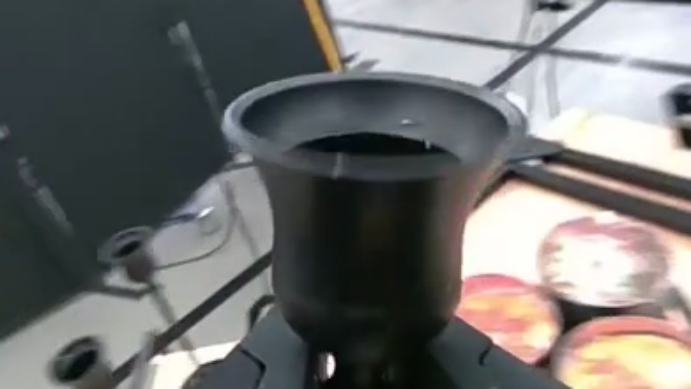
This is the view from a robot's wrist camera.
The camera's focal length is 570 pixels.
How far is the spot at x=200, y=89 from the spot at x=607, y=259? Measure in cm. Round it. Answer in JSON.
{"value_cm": 234}
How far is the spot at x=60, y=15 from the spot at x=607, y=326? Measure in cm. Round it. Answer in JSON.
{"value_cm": 215}
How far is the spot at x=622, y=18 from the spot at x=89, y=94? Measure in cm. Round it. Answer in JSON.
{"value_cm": 259}
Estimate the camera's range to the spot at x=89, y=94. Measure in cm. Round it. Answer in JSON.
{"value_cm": 213}
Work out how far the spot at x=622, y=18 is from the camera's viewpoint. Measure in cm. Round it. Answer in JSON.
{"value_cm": 302}
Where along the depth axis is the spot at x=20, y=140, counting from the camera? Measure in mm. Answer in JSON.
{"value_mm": 1994}
